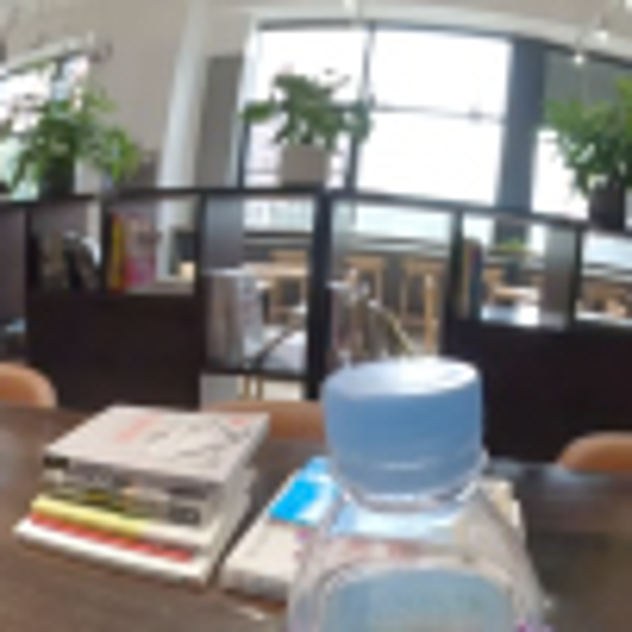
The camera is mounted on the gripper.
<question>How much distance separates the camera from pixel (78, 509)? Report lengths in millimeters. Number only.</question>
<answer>530</answer>
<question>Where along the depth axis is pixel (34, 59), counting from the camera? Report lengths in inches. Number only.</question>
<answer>224.1</answer>
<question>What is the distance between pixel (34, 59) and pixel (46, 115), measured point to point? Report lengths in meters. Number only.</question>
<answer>5.406</answer>
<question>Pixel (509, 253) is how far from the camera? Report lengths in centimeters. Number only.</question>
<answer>557.2</answer>
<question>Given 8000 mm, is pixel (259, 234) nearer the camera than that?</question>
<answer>yes</answer>
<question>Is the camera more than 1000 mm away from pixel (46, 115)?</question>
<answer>yes</answer>
